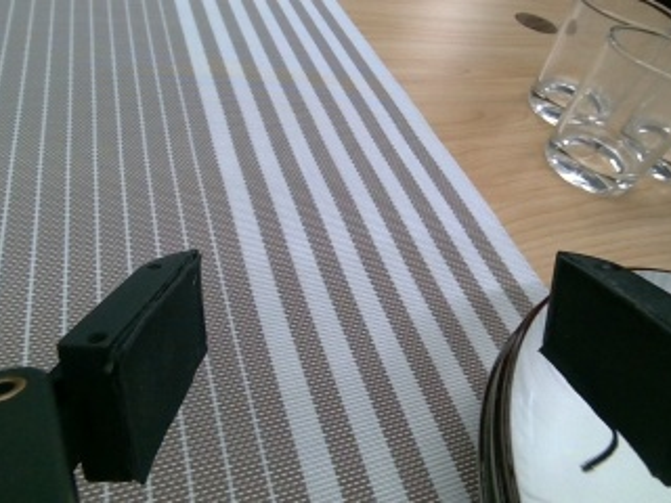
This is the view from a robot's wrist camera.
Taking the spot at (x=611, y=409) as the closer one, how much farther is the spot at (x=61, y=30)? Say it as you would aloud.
nine inches

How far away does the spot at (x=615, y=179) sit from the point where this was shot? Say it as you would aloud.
twelve inches

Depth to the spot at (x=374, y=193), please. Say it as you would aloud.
ten inches

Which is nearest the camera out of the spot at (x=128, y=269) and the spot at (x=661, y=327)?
the spot at (x=661, y=327)

